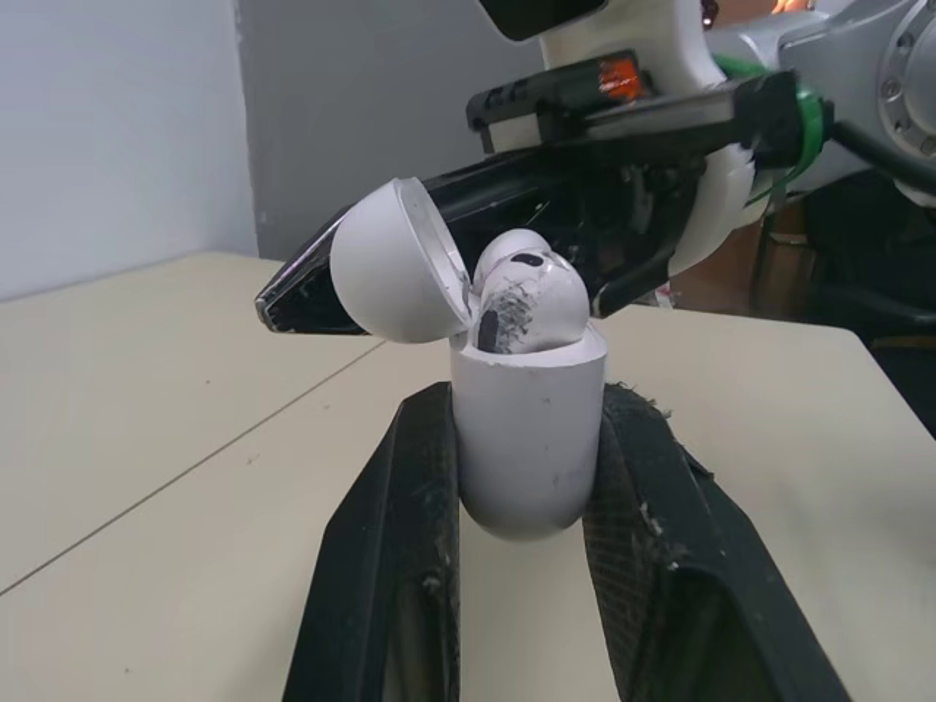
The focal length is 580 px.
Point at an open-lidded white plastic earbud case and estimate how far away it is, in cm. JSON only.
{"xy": [528, 408], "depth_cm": 7.0}
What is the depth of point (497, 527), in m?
0.08
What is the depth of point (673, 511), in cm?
6.3
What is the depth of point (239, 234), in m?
0.84
